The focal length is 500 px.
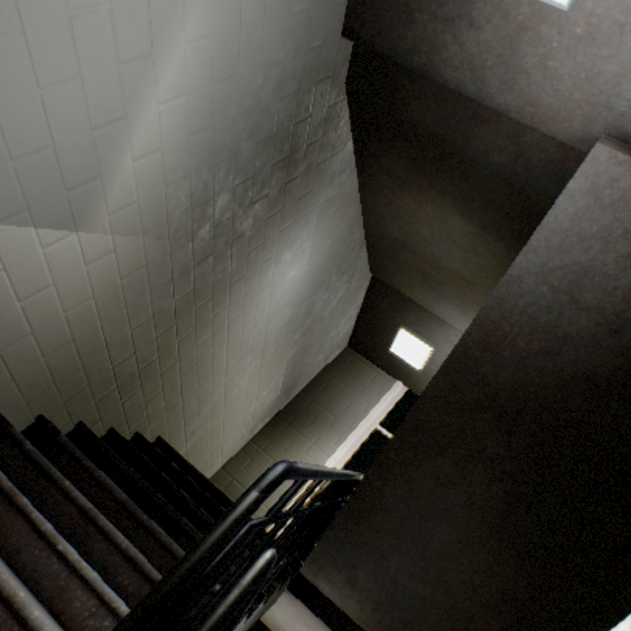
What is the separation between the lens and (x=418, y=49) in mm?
2776

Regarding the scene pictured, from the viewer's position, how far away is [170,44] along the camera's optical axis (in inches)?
81.6

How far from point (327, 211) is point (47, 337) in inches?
97.3

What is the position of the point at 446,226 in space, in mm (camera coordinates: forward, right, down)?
(3972, 1004, -663)

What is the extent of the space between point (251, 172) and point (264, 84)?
1.59 feet

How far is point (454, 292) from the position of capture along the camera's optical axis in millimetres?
4924

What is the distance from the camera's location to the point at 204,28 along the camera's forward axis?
2176 mm

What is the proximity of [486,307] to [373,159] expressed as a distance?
169 cm

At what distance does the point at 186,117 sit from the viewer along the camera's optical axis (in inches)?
92.4

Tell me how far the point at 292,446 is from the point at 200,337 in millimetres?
2914

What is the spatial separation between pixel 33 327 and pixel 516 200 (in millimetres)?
2765

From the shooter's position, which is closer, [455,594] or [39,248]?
[39,248]

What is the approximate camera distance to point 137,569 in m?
1.93

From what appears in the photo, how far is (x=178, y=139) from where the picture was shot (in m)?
2.38

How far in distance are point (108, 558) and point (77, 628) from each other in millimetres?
426

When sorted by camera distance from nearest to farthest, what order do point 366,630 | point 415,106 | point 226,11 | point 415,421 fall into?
point 226,11 → point 415,421 → point 415,106 → point 366,630

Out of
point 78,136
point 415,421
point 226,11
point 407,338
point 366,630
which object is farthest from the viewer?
point 407,338

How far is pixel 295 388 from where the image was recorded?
635 centimetres

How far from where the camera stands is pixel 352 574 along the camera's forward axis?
10.6ft

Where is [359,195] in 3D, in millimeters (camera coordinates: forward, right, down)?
(4515, 377, -1028)

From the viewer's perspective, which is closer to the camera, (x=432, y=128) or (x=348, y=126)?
(x=432, y=128)

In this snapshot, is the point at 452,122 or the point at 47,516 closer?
the point at 47,516

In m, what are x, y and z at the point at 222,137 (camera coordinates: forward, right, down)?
(2.62, -0.48, -0.89)
